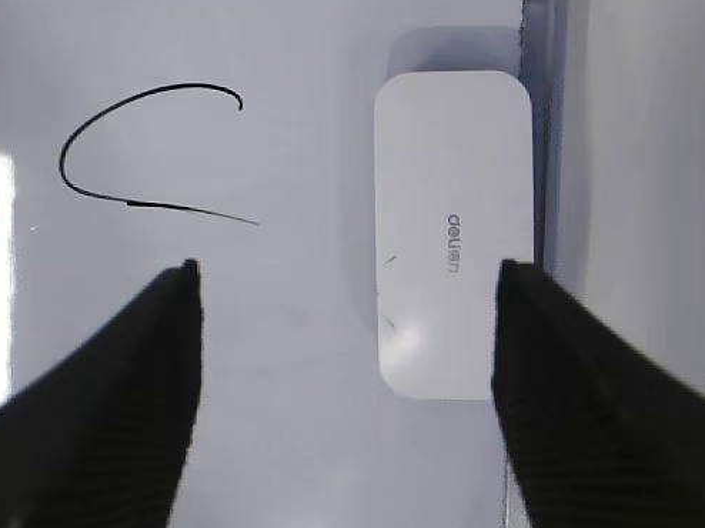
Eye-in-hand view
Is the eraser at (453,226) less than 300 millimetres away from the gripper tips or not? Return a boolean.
true
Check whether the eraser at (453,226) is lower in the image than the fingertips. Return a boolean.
false
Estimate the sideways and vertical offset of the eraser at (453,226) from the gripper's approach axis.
right: 44 millimetres; down: 61 millimetres
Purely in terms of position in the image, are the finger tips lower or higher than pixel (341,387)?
higher
